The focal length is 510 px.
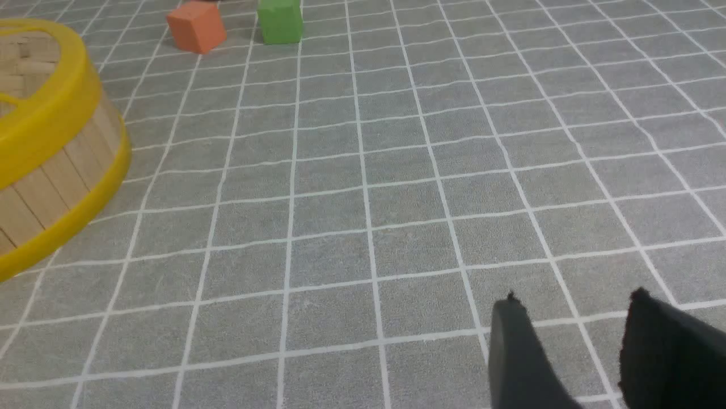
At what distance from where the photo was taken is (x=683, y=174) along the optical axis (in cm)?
32.0

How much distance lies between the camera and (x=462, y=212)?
317mm

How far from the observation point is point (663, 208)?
0.990 feet

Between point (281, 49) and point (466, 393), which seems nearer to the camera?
point (466, 393)

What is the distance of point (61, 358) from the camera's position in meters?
0.267

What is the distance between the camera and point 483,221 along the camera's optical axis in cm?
30.9

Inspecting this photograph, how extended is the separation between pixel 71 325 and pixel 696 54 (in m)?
0.484

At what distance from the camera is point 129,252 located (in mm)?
317

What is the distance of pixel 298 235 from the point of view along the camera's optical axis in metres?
0.315

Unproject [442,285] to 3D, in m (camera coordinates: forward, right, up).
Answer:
(0.278, 0.037, -0.039)

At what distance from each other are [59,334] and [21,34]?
0.219m

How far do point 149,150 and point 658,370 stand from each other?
381 millimetres

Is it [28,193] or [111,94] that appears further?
[111,94]

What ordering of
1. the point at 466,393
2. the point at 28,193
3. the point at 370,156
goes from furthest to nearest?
1. the point at 370,156
2. the point at 28,193
3. the point at 466,393

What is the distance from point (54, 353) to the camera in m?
0.269

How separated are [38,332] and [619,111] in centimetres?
39.5

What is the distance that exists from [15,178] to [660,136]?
0.399 m

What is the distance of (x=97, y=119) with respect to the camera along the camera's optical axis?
1.117 feet

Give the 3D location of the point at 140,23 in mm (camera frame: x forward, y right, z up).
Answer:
(572, -258, 210)

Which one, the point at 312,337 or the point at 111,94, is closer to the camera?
the point at 312,337

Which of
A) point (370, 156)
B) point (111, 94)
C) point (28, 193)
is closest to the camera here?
point (28, 193)

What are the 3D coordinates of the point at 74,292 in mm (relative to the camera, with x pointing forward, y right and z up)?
(298, -172, -45)

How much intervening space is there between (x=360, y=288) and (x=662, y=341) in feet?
0.658
